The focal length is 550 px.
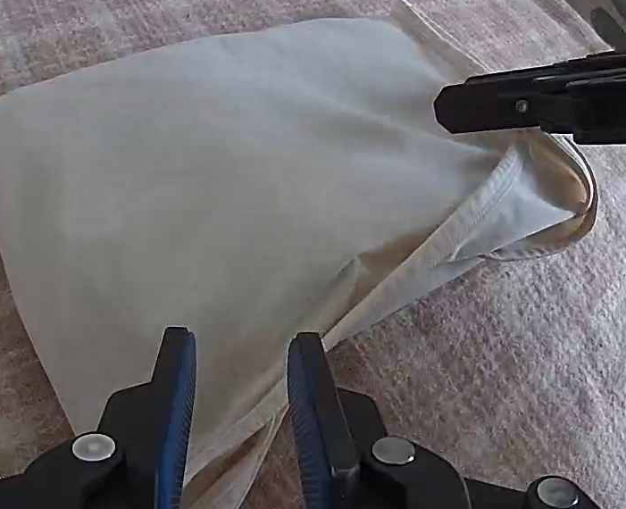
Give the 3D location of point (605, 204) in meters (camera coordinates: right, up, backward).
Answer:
(0.169, 0.024, -0.284)

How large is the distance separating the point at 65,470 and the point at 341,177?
15.2 cm

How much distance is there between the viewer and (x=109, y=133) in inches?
7.37

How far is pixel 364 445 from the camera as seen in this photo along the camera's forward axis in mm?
84

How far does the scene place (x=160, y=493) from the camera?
0.072 meters

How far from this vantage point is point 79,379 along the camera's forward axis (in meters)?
0.150

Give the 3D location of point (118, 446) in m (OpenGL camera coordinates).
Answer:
(-0.028, -0.030, -0.076)

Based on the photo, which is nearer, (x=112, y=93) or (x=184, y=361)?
(x=184, y=361)

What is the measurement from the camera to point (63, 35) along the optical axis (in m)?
0.215

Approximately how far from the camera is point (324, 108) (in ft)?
0.729

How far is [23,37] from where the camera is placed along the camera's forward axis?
208 millimetres

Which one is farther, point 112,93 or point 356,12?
point 356,12

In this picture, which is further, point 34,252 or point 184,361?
point 34,252

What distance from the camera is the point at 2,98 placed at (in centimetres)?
18.5

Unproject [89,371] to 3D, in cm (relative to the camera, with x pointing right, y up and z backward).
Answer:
(-6.5, -3.6, -15.1)

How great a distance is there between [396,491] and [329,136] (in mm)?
159

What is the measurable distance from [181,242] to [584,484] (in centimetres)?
19.2

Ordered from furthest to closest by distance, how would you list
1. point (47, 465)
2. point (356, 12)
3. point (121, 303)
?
point (356, 12) > point (121, 303) > point (47, 465)

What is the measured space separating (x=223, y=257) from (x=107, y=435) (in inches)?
3.88

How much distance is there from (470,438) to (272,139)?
135mm

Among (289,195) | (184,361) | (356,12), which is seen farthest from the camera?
(356,12)

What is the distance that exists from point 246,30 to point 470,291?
0.159 meters

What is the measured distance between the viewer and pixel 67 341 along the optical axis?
0.152 meters
